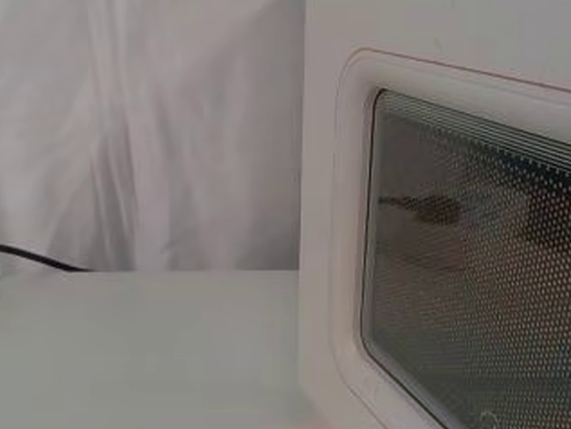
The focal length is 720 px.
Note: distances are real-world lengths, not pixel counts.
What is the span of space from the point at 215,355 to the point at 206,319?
0.06 metres

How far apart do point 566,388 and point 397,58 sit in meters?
0.14

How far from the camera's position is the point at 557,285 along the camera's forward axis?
0.22 metres

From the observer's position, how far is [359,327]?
13.54 inches

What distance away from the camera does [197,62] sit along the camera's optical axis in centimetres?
64.0

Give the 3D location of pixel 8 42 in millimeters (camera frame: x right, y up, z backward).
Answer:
(-235, 145, -632)

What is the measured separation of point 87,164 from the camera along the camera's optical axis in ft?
2.18

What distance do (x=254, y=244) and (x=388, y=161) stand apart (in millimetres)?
392

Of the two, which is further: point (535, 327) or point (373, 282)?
point (373, 282)

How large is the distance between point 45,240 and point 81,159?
8.7 centimetres

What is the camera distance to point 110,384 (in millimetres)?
447

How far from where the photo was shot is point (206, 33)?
63.4cm

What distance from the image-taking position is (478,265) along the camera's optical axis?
0.26 metres

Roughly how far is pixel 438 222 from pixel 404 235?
0.03m

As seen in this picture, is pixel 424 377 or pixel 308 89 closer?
pixel 424 377

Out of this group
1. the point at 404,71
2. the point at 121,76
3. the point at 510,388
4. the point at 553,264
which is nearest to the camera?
the point at 553,264

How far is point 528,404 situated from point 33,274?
0.49 meters

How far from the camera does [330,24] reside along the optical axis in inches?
12.97

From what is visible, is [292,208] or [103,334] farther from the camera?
[292,208]

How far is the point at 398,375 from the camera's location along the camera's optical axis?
314 millimetres

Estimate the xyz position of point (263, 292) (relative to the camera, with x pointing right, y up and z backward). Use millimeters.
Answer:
(-17, -65, -584)

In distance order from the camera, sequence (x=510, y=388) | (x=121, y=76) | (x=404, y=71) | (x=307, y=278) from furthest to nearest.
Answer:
1. (x=121, y=76)
2. (x=307, y=278)
3. (x=404, y=71)
4. (x=510, y=388)

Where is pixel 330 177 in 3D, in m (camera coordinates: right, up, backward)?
(0.022, 0.018, -0.351)
